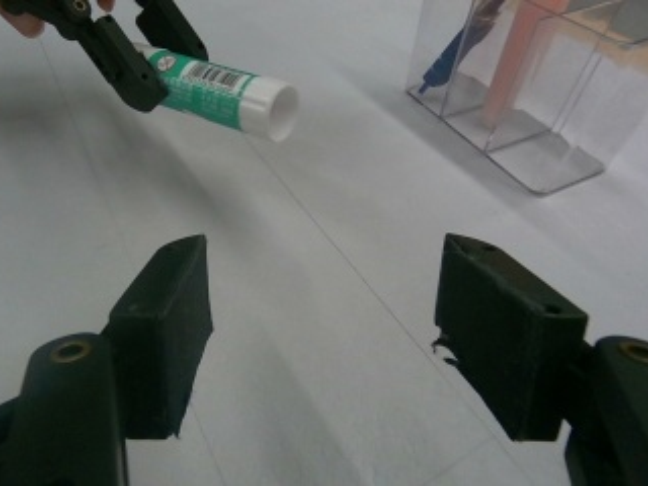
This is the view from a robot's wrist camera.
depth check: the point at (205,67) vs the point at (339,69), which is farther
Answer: point at (339,69)
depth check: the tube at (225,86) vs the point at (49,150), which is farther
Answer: point at (49,150)
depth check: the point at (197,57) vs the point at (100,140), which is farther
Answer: point at (100,140)
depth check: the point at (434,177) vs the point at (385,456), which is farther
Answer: point at (434,177)
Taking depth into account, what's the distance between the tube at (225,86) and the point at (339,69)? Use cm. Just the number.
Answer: 18.0
